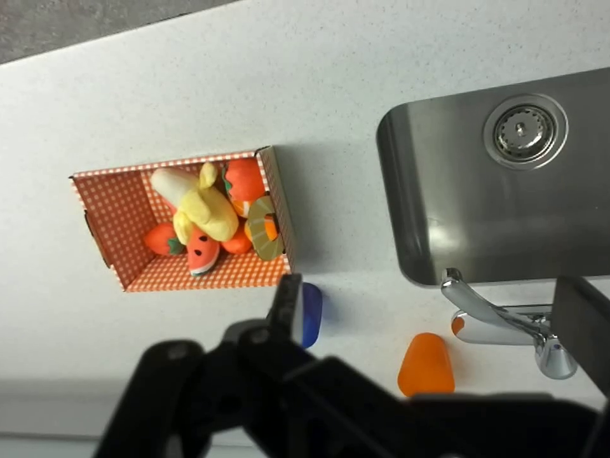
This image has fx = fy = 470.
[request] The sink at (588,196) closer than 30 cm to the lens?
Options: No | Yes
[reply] No
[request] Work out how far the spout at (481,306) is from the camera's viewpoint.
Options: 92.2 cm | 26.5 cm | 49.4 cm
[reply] 49.4 cm
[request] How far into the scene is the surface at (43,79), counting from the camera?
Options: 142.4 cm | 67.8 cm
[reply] 67.8 cm
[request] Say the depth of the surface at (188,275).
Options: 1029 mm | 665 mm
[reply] 665 mm
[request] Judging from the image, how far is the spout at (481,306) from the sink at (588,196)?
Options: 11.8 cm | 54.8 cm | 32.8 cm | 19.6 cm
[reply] 32.8 cm
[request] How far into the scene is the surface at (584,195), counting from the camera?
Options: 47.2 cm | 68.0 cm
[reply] 68.0 cm
